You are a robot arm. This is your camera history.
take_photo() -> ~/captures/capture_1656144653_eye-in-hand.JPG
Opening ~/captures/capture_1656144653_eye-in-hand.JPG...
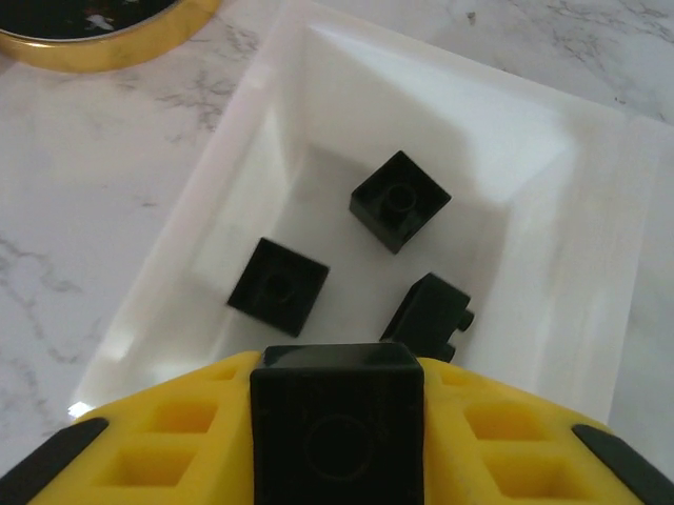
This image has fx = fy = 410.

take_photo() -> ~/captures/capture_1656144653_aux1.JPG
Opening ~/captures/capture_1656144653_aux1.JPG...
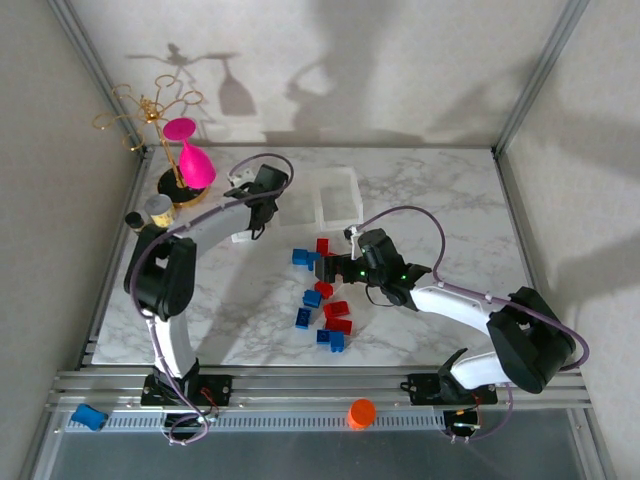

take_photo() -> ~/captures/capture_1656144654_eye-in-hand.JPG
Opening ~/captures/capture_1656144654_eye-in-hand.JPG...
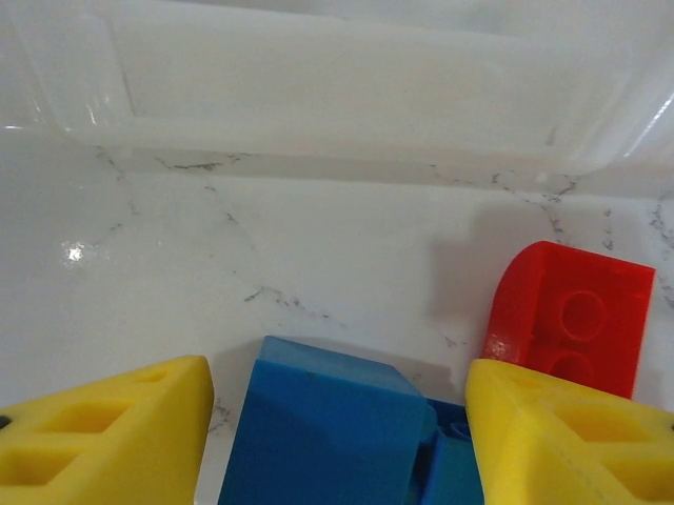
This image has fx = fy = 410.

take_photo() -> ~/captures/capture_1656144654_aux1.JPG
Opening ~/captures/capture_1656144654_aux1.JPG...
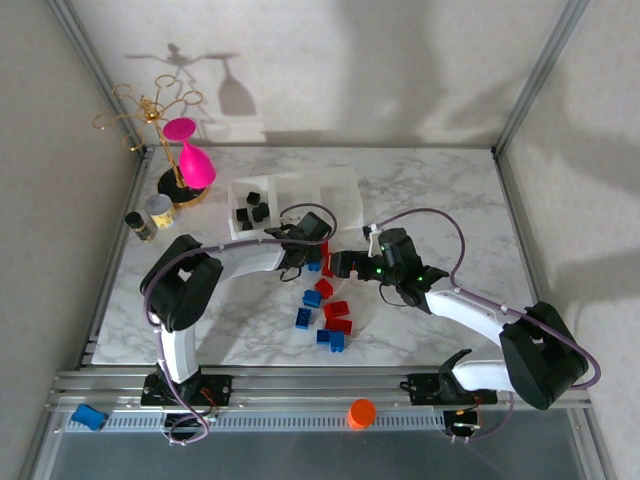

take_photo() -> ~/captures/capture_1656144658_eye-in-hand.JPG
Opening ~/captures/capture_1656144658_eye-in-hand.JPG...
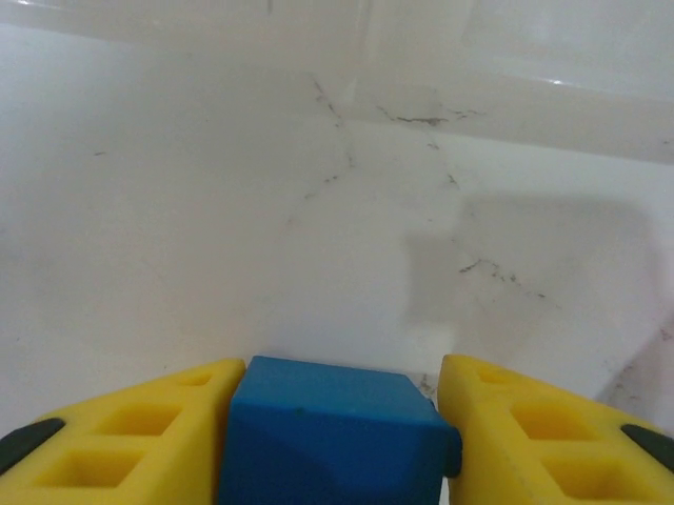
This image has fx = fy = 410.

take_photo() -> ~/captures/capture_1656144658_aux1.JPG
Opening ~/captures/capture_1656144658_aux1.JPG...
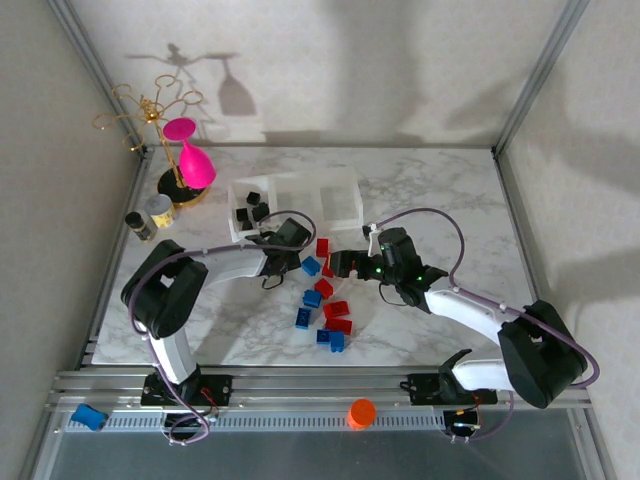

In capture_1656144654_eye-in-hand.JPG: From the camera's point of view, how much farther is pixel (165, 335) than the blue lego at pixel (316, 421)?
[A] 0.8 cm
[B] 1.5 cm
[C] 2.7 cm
C
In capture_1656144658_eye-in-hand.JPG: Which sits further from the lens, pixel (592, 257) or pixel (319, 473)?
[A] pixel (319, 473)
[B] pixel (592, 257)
B
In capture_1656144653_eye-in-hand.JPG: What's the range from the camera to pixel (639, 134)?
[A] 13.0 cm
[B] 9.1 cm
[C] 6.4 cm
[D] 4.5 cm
A
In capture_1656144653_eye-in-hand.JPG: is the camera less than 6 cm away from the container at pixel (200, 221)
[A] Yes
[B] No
B
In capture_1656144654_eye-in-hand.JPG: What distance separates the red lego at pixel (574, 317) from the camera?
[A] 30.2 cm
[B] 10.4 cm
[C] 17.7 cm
B
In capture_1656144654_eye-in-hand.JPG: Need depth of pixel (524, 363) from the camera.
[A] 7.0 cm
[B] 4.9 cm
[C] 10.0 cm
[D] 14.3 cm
C
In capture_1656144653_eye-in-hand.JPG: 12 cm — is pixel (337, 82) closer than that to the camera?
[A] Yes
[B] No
B
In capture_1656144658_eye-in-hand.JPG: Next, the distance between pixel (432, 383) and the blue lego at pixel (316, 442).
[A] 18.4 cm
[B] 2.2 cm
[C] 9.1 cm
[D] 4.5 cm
D
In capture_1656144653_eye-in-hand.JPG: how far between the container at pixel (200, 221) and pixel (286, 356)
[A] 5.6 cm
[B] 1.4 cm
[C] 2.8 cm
A
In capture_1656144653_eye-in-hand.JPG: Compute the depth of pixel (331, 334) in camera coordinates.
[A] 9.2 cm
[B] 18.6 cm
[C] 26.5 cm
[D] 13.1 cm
B
